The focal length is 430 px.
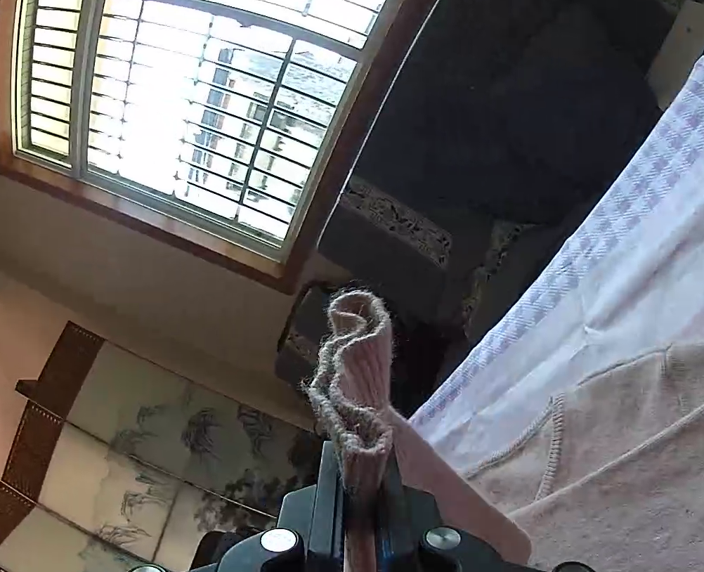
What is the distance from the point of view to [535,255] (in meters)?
1.011

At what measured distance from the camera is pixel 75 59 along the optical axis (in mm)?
1483

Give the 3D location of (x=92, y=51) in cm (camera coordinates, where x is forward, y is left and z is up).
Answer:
(146.6, 113.5, 109.0)

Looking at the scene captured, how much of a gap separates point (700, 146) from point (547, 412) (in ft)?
0.785

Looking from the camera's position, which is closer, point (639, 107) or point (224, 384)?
point (639, 107)

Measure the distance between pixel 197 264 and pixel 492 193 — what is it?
1.331 metres

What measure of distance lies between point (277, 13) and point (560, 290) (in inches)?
56.68

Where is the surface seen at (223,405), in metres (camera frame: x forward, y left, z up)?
(2.145, 0.678, -0.614)

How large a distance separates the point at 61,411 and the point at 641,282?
2452 mm

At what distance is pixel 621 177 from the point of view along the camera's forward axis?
0.328 metres

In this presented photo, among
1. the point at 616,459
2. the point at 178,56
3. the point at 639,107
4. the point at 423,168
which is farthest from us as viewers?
the point at 178,56

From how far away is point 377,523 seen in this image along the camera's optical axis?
84 mm

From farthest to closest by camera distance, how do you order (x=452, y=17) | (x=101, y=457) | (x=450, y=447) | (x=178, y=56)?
(x=101, y=457) → (x=178, y=56) → (x=452, y=17) → (x=450, y=447)

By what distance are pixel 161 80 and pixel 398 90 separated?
112.9 cm

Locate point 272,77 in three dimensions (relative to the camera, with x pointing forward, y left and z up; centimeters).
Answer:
(153.4, 30.5, 82.1)

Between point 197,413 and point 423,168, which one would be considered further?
point 197,413

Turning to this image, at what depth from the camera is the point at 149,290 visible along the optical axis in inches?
80.71

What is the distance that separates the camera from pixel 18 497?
61.33 inches

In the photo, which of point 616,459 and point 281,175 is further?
point 281,175

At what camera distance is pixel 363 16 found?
4.282 ft

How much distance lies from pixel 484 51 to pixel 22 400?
2583 mm

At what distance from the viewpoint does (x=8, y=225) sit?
6.360 ft

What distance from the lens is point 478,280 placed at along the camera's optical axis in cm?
120.5
